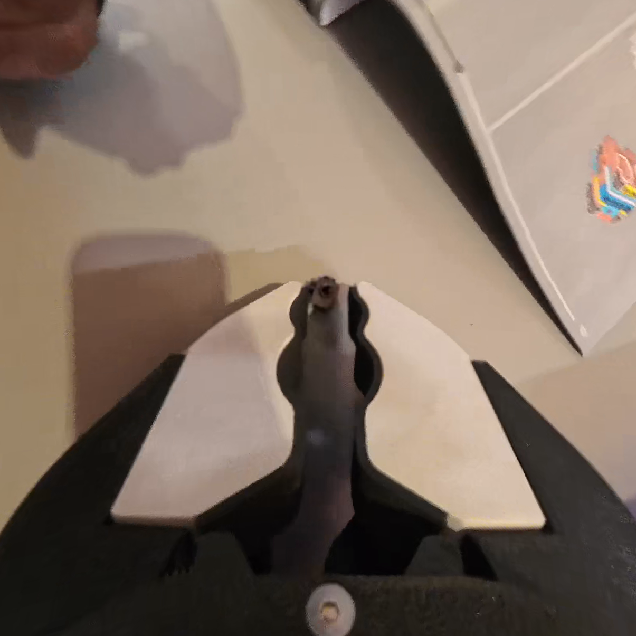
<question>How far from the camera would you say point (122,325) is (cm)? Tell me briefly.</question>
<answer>It's 14.0 cm away.</answer>
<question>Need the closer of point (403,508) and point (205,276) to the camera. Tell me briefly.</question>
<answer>Closer: point (403,508)</answer>
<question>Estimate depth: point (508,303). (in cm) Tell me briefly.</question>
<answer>The depth is 16.7 cm.</answer>
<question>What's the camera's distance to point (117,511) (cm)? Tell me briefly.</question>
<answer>The camera is 6.5 cm from point (117,511).</answer>
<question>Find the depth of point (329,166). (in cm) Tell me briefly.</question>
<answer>Roughly 16.0 cm.</answer>
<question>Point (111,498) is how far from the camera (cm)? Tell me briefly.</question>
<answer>It's roughly 6.7 cm from the lens.</answer>
